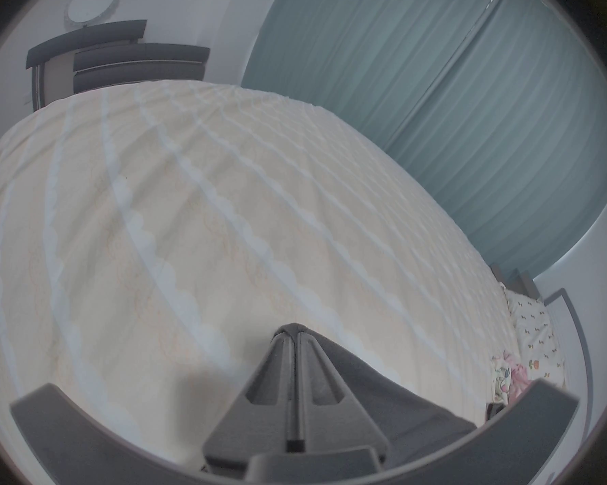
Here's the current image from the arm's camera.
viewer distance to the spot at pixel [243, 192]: 18 centimeters
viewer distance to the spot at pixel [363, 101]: 109 centimeters
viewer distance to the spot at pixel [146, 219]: 11 centimeters
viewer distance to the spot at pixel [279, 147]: 29 centimeters
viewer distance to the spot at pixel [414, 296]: 22 centimeters
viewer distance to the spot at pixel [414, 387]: 13 centimeters
